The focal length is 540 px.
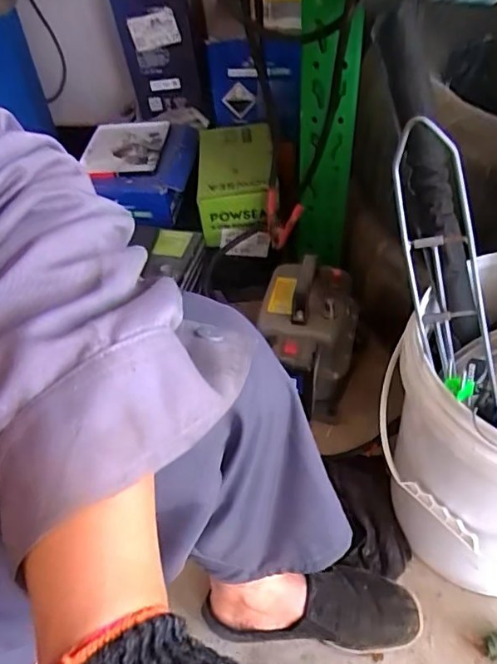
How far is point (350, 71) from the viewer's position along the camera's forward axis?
642 mm

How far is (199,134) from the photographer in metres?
1.046

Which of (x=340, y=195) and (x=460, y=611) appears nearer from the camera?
(x=460, y=611)

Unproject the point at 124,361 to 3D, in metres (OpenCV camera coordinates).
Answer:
(-0.052, 0.012, 0.225)

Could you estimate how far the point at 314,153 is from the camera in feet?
2.759

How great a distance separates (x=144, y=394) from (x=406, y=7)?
645 mm

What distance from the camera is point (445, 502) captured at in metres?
0.573

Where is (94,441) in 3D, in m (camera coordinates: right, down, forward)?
(-0.060, 0.043, 0.210)

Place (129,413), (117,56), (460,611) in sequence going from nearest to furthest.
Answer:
(129,413), (460,611), (117,56)

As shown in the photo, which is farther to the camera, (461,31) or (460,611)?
(461,31)

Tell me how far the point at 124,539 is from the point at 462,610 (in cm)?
62.3

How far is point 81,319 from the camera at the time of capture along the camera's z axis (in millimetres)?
234

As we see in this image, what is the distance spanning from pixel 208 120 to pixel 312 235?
0.361m

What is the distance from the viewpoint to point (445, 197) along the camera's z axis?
538 mm

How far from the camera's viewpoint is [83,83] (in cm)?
148.5

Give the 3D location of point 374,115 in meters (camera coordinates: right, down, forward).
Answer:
(0.164, -0.281, 0.716)

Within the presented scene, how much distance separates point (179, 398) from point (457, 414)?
1.089 ft

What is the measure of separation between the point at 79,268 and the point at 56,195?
1.78 inches

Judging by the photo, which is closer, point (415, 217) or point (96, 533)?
point (96, 533)

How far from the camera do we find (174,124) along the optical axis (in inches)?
44.44

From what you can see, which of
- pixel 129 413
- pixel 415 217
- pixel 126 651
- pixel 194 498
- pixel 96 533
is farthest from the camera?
pixel 415 217

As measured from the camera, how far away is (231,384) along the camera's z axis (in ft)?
0.888

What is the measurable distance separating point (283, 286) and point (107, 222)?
0.591m
